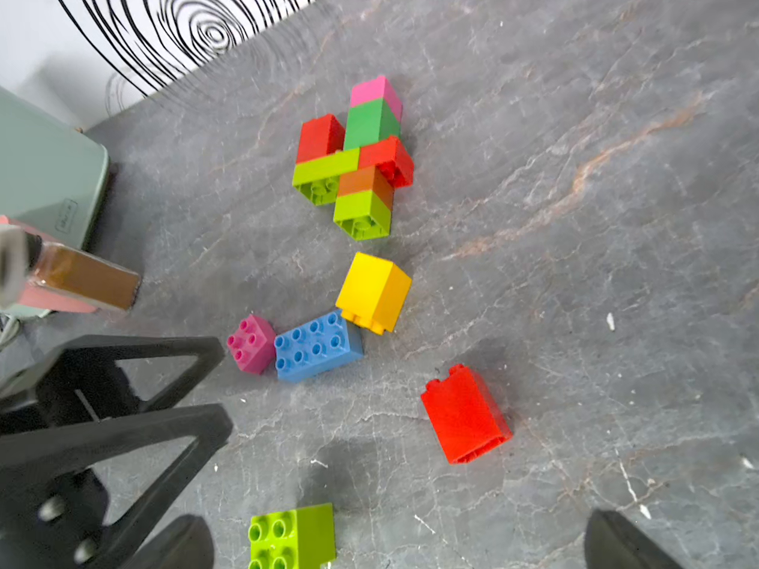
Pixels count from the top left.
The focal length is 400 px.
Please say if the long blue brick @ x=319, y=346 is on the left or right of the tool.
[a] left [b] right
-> a
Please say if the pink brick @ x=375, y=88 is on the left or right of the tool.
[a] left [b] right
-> a
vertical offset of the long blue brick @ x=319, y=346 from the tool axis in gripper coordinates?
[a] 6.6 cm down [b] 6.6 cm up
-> a
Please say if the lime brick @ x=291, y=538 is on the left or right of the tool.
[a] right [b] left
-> b
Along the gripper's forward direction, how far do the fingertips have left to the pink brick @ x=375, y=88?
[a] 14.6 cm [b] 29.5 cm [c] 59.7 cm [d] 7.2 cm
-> b
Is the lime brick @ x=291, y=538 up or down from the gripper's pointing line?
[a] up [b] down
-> b
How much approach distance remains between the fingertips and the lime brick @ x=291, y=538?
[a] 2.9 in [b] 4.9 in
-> a
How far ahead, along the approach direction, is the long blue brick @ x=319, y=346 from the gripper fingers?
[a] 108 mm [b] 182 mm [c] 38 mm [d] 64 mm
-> b
